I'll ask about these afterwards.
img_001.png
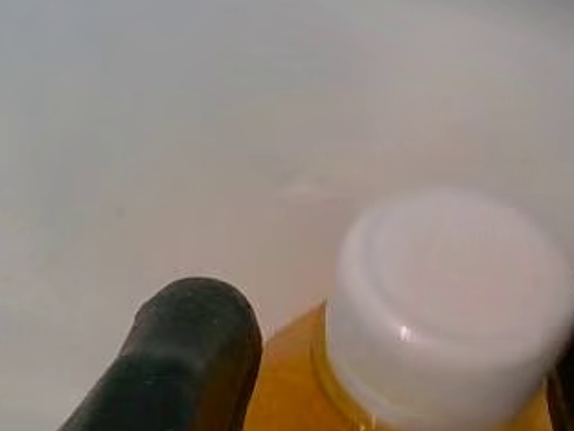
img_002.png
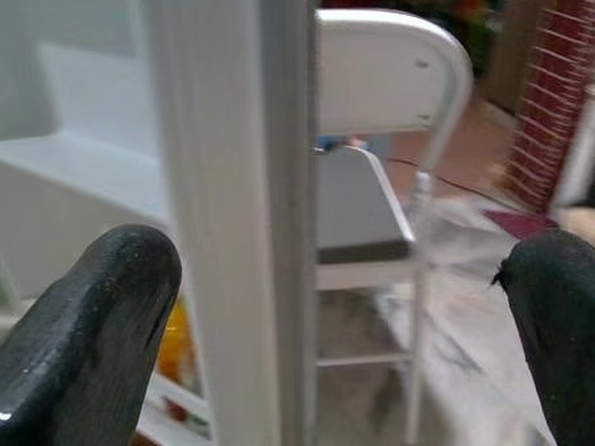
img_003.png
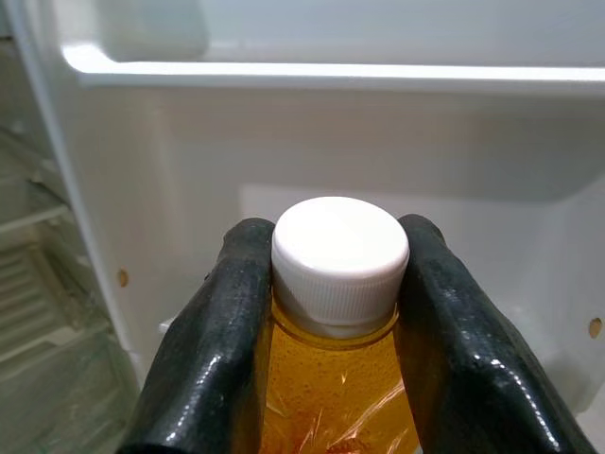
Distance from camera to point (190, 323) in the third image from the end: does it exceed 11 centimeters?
nope
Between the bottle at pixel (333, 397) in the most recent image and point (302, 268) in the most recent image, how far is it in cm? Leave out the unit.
4.0
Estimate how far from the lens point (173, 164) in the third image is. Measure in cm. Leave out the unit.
29.1
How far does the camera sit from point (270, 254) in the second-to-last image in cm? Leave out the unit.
46.8
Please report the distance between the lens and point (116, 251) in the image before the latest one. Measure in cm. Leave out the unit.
8.4
